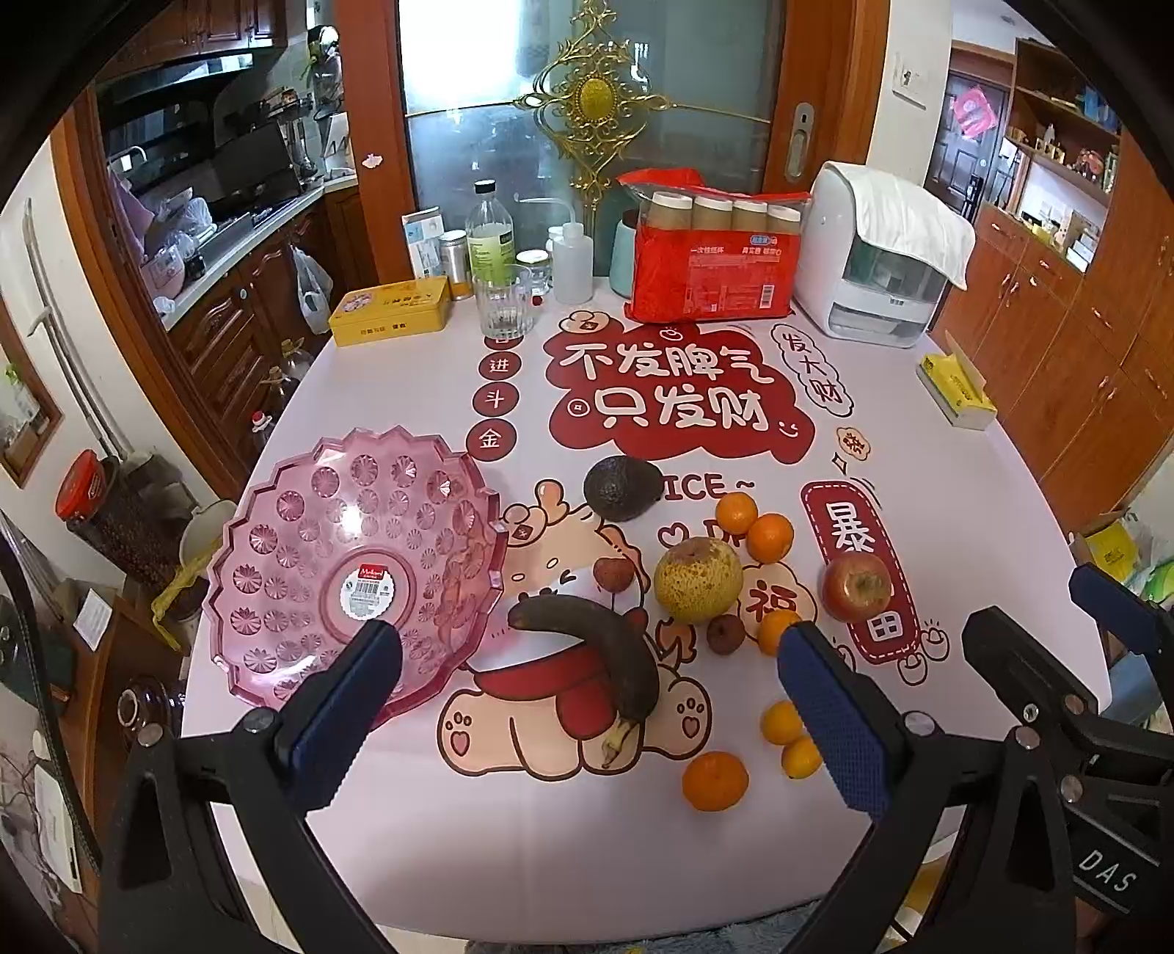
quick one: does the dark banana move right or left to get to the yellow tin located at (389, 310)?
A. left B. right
A
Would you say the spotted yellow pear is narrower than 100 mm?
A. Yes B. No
A
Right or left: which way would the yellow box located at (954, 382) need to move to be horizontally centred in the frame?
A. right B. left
B
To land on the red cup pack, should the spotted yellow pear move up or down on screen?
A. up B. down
A
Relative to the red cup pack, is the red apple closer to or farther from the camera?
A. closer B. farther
A
